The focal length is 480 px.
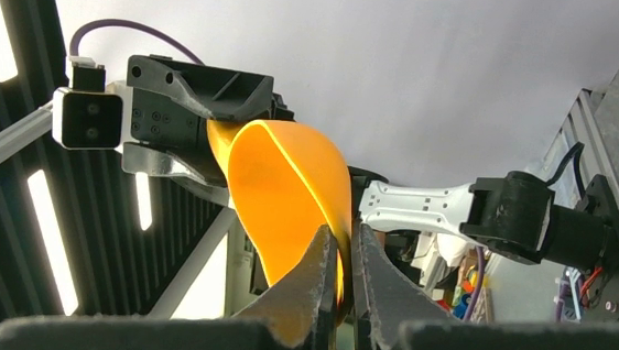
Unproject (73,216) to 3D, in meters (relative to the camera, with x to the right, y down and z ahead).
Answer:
(-1.506, 0.266, 3.183)

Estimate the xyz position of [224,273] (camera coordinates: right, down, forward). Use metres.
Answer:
(-0.787, 0.923, 4.531)

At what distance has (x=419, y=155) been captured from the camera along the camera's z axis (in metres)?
0.859

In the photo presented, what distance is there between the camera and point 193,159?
1.030 feet

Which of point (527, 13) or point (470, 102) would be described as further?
point (470, 102)

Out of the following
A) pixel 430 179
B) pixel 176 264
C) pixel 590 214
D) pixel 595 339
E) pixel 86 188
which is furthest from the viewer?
pixel 176 264

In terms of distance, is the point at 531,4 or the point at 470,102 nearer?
the point at 531,4

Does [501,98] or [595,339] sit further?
[501,98]

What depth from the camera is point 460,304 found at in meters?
0.975

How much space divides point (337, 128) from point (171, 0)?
357 millimetres

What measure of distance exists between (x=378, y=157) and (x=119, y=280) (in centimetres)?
339.9

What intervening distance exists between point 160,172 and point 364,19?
51.1cm

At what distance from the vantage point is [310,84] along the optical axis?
840mm

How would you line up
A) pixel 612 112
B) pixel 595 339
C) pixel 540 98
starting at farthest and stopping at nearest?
pixel 540 98 → pixel 612 112 → pixel 595 339

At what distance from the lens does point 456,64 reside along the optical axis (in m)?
0.743

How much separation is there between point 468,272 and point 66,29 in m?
0.942

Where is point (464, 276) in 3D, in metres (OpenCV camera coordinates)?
(0.346, 0.227, 1.033)

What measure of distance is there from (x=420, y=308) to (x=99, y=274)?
3.839m

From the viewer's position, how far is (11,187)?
274.1 centimetres

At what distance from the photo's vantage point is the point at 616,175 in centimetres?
51.9

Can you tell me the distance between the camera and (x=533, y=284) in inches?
26.60

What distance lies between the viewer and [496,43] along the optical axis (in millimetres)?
705

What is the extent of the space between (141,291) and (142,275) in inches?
5.95
